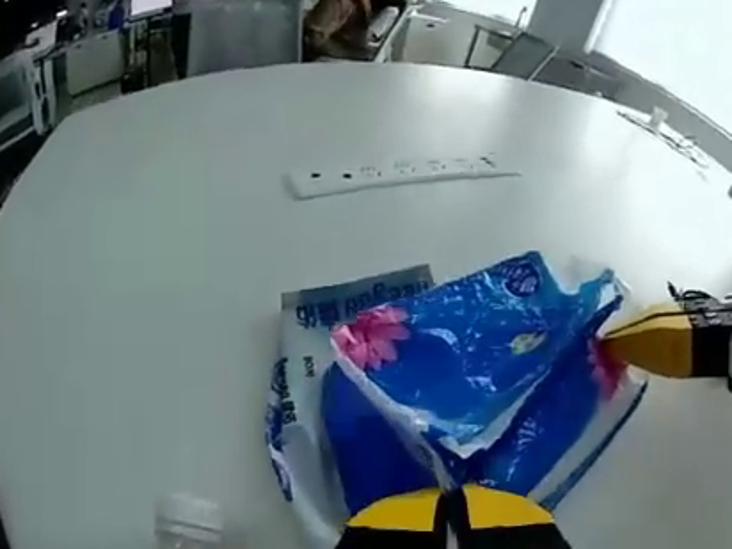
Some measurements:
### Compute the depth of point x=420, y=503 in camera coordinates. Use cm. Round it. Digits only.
9

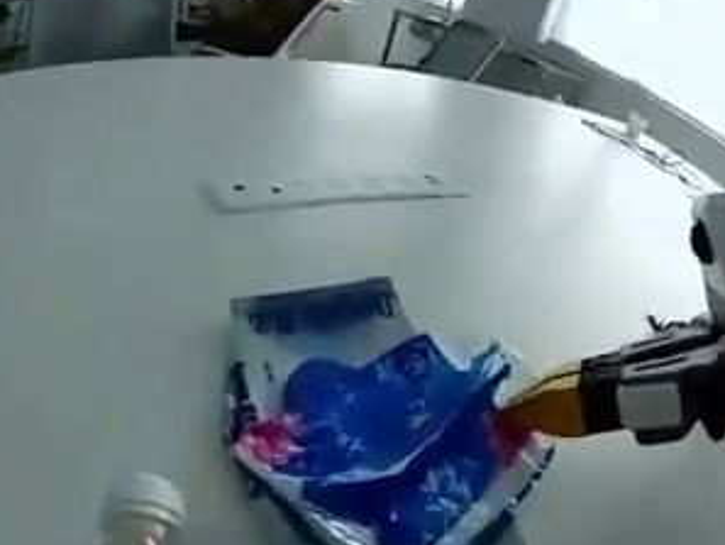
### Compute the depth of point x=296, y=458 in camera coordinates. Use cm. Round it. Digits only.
22

